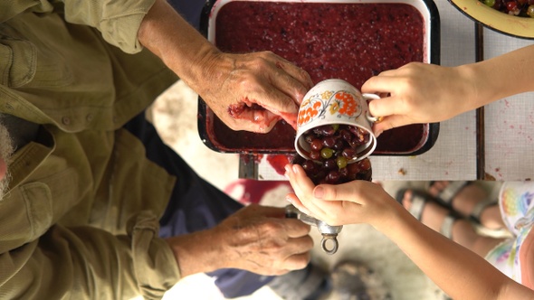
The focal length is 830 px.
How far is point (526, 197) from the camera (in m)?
1.080
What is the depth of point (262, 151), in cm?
103.7
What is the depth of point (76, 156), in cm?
109.9
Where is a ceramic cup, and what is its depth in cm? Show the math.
Pixel: (335, 112)
Opposite edges: (299, 112), (376, 118)
Apparent span = √((376 - 299)² + (118 - 112)²) = 77 px
Physical span ≈ 8.3 cm
Depth = focal length · physical span / apparent span = 830 · 8.3 / 77 = 89.5 cm
